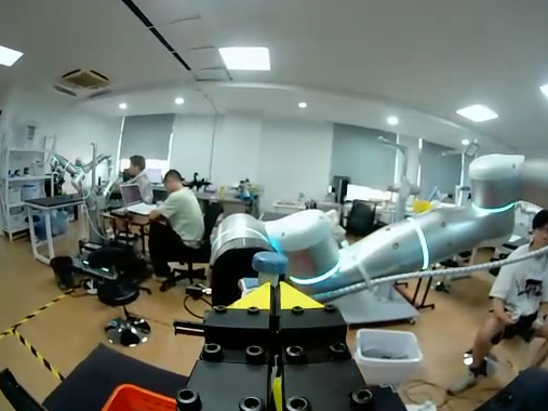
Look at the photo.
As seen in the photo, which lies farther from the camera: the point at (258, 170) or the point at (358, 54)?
That would be the point at (258, 170).
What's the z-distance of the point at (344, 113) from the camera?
About 13.2 feet from the camera.
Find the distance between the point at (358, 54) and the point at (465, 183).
16.4 feet or so.
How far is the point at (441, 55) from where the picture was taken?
4.9 feet, roughly.
